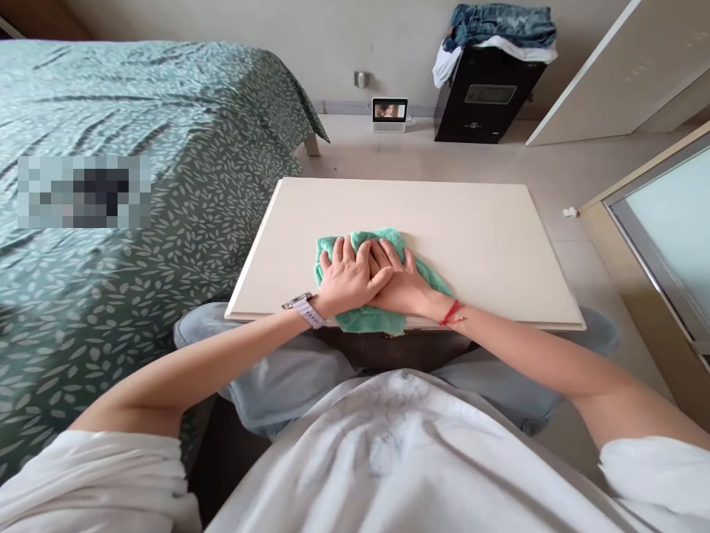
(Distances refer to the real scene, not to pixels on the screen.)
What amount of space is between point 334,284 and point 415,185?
355 millimetres

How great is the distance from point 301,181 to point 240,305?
0.354 meters

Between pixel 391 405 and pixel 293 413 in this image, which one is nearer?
pixel 391 405

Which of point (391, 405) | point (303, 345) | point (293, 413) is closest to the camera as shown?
point (391, 405)

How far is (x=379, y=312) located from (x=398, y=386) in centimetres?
16.5

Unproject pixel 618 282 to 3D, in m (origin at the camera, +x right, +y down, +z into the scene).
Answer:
(1.292, 0.101, 1.006)

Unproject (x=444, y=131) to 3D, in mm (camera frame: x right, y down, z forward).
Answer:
(528, -1048, 1316)

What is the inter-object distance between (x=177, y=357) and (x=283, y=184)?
1.431 feet

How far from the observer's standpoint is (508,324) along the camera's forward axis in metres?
0.270

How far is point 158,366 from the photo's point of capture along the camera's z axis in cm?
23.5

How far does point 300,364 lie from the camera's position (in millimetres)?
405

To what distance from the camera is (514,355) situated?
25.2 centimetres

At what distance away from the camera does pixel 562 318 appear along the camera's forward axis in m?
0.331

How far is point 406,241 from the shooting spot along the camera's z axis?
1.343ft

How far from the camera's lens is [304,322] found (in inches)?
11.26

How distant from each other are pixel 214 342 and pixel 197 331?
16.4 centimetres

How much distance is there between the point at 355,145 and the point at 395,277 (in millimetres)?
1448

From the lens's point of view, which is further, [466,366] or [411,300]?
[466,366]

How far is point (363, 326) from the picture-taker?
1.082 ft

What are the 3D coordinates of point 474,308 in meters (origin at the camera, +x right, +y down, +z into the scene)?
(0.157, 0.073, 0.288)

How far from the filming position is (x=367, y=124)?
4.830 feet

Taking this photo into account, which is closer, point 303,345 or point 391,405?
point 391,405

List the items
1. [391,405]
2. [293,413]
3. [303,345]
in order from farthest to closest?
[303,345]
[293,413]
[391,405]
